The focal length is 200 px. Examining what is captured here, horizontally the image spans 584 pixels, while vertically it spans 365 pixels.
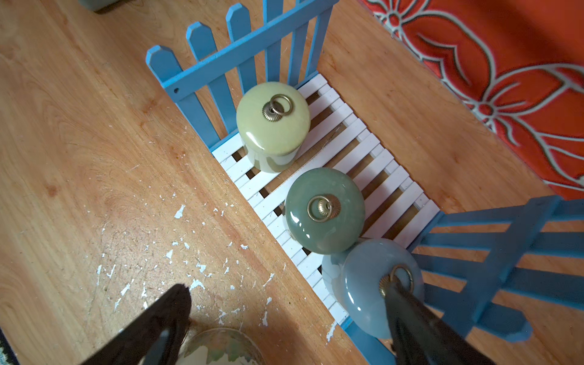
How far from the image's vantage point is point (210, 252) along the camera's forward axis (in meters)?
0.280

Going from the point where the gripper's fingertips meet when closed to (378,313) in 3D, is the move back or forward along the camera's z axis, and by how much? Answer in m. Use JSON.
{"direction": "forward", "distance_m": 0.081}

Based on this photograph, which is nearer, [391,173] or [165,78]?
[165,78]

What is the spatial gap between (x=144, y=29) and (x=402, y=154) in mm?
484

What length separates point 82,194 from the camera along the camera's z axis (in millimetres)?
284

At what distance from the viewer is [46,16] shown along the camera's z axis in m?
0.345

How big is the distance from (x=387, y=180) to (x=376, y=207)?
4.5 centimetres

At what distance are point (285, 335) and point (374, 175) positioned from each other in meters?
0.240

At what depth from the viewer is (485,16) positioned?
0.310m

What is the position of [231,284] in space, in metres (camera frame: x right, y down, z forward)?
(-0.073, 0.132, 0.273)

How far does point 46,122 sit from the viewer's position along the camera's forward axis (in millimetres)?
303

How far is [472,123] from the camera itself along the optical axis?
1.193ft

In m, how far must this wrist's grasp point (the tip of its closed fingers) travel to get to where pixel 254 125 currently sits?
0.155

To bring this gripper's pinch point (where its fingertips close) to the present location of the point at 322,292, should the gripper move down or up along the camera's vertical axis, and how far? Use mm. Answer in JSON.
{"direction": "down", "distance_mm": 88}

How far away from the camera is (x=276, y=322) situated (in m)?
0.267

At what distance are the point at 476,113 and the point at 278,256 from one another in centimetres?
42.7

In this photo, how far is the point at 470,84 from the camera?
1.217 ft

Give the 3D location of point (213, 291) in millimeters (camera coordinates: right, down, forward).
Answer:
(-96, 139, 269)

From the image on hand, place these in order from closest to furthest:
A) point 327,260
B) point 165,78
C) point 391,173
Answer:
1. point 165,78
2. point 327,260
3. point 391,173

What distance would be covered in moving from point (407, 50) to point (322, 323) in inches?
18.28

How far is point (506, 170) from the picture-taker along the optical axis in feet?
1.135

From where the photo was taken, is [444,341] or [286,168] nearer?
[444,341]

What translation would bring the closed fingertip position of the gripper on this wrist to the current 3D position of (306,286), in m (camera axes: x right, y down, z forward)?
(0.028, 0.089, 0.184)

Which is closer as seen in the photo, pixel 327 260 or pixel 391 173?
pixel 327 260

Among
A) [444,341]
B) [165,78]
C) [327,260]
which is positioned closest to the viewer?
[444,341]

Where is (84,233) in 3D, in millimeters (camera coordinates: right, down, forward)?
(-270, 69, 273)

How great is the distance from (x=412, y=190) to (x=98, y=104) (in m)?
0.498
